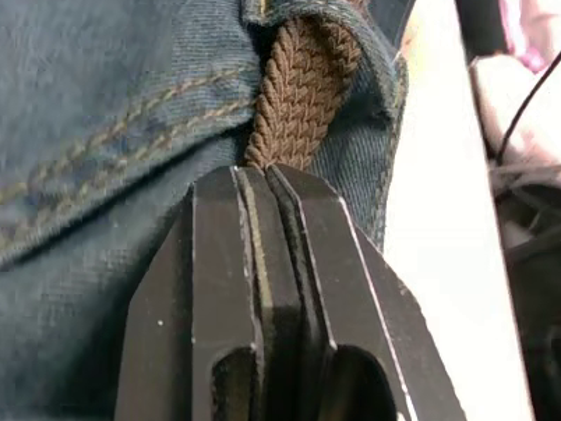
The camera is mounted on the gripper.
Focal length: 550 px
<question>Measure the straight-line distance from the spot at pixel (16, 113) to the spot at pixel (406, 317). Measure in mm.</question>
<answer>I'd say 67 mm.</answer>
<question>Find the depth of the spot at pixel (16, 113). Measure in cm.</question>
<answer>8.5 cm.</answer>
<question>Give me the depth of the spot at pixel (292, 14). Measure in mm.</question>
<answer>Somewhere near 115 mm.</answer>
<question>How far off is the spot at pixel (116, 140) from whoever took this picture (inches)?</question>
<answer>Close to 3.6 in.</answer>
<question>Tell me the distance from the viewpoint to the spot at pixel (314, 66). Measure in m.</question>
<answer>0.116 m, roughly.</answer>
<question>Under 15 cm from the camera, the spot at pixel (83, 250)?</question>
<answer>yep</answer>
